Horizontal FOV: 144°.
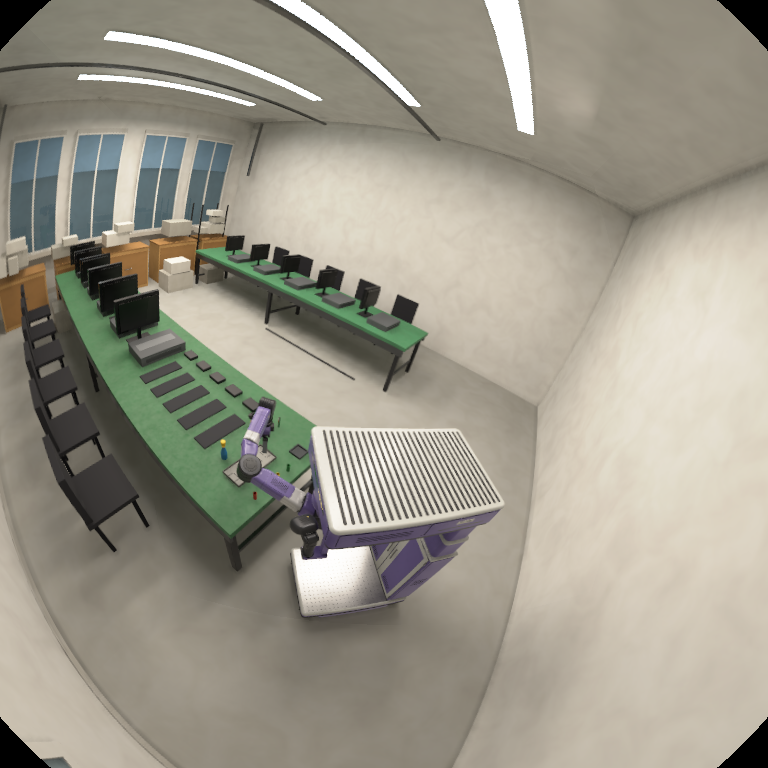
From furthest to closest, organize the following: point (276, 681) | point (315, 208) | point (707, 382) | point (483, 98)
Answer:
point (315, 208)
point (483, 98)
point (276, 681)
point (707, 382)

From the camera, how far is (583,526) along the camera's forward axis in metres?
1.842

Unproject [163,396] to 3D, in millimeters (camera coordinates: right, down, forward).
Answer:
(-1668, 95, 1902)

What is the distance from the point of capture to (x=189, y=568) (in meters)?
1.598

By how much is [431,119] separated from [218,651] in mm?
6477

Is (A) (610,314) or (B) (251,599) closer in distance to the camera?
(B) (251,599)

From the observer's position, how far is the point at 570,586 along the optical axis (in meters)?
1.508

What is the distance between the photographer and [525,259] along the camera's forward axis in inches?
178.80

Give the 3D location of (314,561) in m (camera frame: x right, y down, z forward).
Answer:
(-0.486, 1.240, 1.858)

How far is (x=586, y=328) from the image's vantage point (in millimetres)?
4342

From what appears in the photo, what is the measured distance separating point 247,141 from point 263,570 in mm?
9268

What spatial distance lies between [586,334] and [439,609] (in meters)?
4.492

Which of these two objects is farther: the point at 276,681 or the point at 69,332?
the point at 69,332

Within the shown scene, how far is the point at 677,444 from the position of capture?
47.93 inches

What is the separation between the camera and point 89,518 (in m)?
1.128

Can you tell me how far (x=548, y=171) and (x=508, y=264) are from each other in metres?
1.875

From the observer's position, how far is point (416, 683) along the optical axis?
137.4 cm

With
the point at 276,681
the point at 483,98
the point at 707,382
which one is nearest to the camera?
the point at 707,382

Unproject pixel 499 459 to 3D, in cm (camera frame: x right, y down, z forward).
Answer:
(151.2, 98.9, 373.8)

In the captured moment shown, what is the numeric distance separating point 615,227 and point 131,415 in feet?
21.481

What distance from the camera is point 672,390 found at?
4.832ft

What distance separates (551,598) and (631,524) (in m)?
0.820

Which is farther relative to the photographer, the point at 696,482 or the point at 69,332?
the point at 69,332
